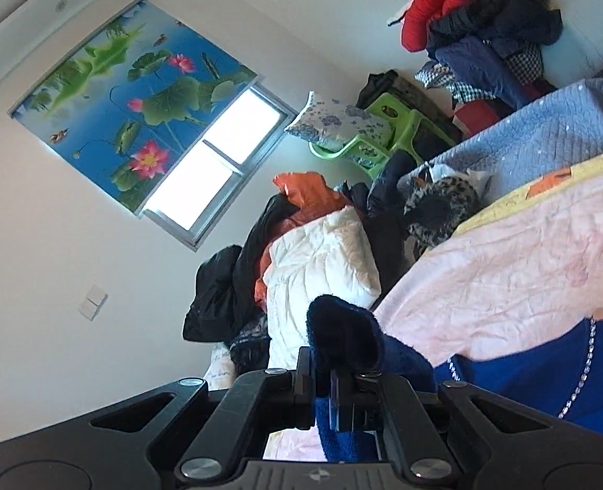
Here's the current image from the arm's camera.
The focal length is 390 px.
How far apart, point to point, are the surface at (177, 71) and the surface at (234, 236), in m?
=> 1.14
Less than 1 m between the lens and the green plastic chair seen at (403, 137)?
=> Nope.
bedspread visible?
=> Yep.
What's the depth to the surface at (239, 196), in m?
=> 2.24
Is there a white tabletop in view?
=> Nope.
